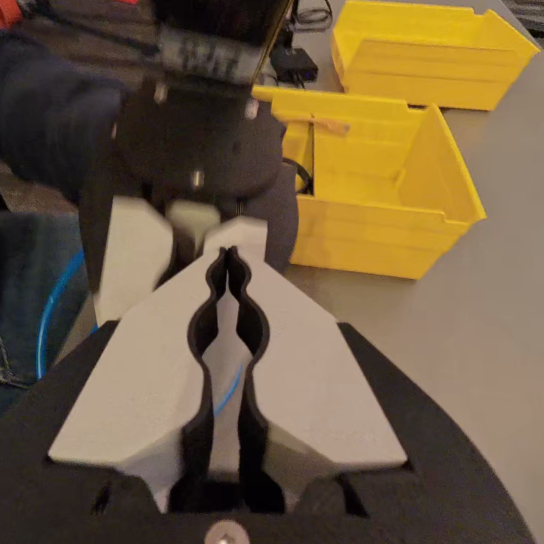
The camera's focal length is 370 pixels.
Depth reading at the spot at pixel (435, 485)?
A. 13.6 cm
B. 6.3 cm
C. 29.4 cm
B.
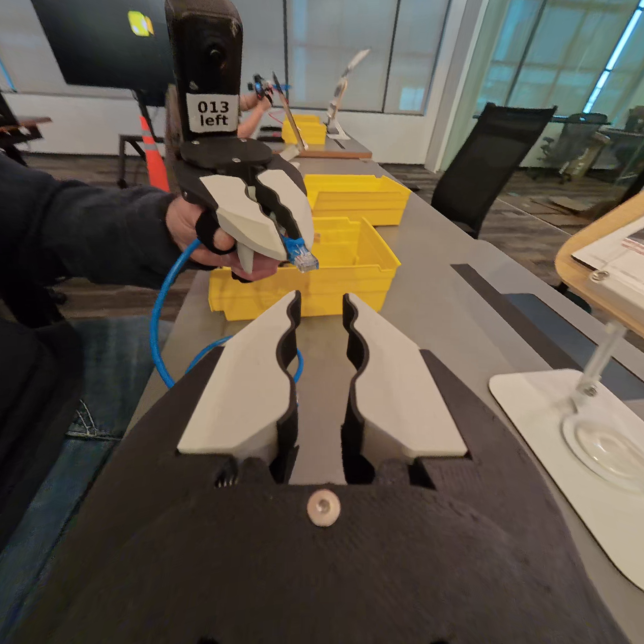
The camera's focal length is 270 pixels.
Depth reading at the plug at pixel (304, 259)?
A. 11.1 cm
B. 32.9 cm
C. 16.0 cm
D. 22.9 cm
C.
